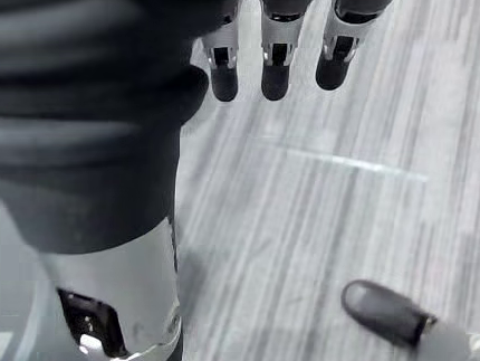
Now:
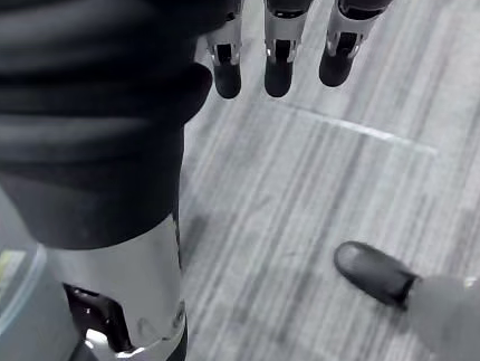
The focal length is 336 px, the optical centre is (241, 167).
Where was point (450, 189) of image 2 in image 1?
[448, 216]
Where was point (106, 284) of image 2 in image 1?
on the gripper
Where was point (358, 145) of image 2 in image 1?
[352, 179]
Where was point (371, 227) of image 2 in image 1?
[374, 262]
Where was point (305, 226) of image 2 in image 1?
[308, 267]
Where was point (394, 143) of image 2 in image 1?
[386, 174]
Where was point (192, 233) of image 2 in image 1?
[190, 287]
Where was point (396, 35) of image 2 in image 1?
[373, 70]
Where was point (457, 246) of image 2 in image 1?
[464, 274]
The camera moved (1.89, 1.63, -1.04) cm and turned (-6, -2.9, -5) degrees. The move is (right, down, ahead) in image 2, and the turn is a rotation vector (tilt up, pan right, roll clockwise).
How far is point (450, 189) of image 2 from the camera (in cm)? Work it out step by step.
Same point in image 1: (448, 216)
Lens distortion: small
Without the rotation = (448, 216) rotated by (6, 2.9, 5) degrees = (466, 200)
Parallax in x = 466 − 450 = 16 px
Pixels from centre = 466 − 241 = 225 px
Depth = (focal length × move right − pixels from centre × move ahead) ÷ parallax = (336 × 1.89 − 225 × (-1.04)) ÷ 16 = (635.04 − (-234)) ÷ 16 = 869.04 ÷ 16 = 54.3 cm
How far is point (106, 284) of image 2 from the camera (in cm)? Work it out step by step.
Same point in image 1: it moves with the camera, so can't triangulate
Estimated depth ≈ 6.2 cm
